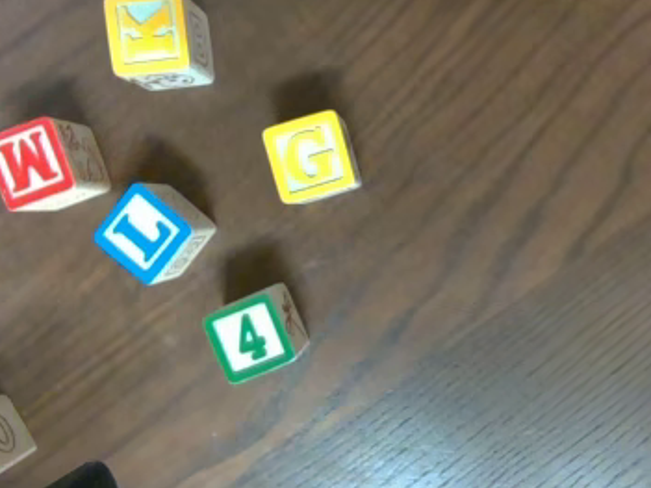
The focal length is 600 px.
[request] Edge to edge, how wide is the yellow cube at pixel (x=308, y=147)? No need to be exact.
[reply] I'd estimate 3 cm.
